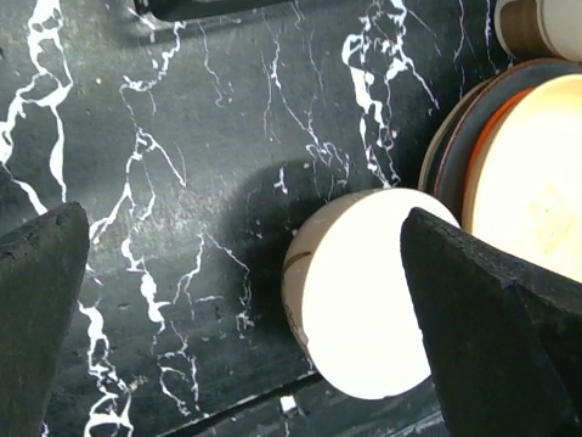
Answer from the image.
1. The yellow plate seen at (566, 183) must be brought in line with the gripper. Does it move left or right in the image?
left
2. Is the robot's gripper left of the cup in this frame? True or false?
true
3. Is a 7 cm forward movement of the gripper going to overshoot the yellow plate seen at (566, 183) with the fingertips? True or false?
false
